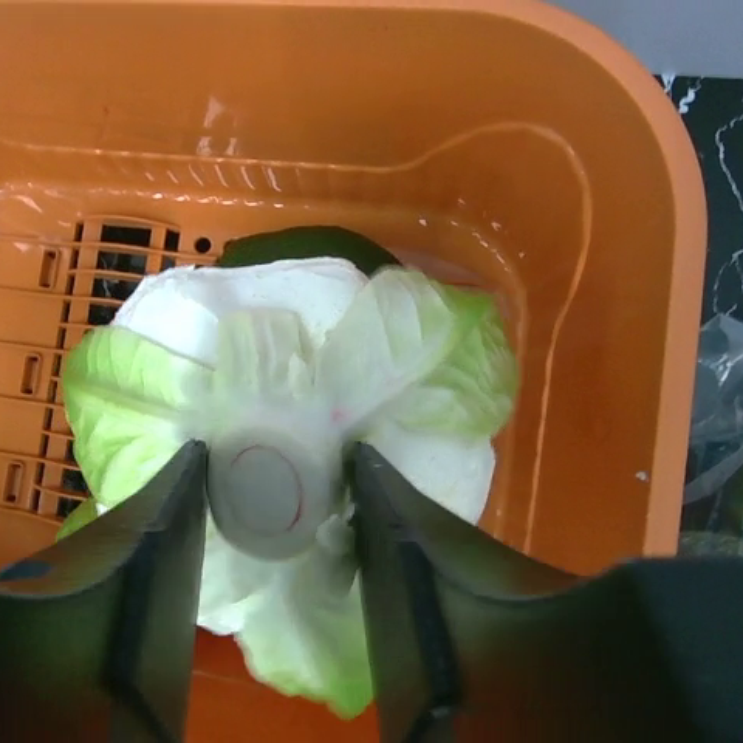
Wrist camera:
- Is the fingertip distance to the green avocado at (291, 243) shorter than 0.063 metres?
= no
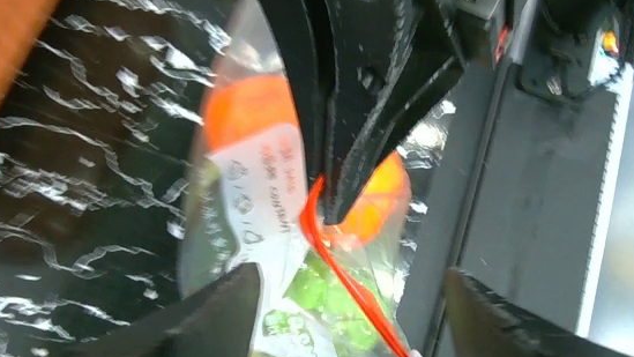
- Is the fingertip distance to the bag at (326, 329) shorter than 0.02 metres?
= no
